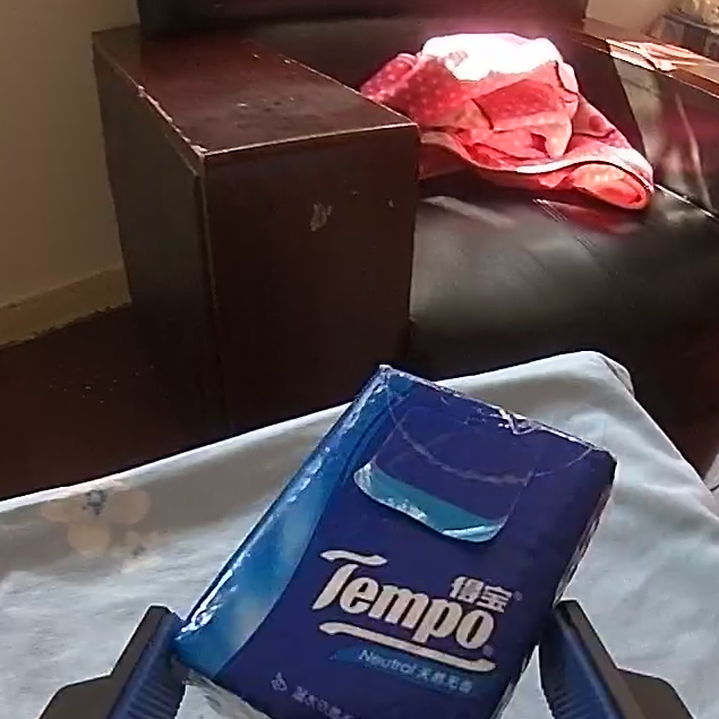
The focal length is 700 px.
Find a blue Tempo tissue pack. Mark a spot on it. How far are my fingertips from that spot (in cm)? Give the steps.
Where the fingertips would meet: pixel (365, 623), depth ~ 13.1 cm
Blue Tempo tissue pack: pixel (369, 624), depth ~ 10.9 cm
Ahead = object depth - fingertip depth = 10.9 - 13.1 = -2.2 cm
Right of the fingertips ~ 0.1 cm
Down from the fingertips ~ -0.6 cm
Total distance = sqrt(ahead**2 + right**2 + down**2) = sqrt((-2.2)**2 + 0.1**2 + (-0.6)**2) = 2.3 cm
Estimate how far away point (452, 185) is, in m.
0.833
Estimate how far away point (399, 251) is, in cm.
58.9
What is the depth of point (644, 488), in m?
0.321
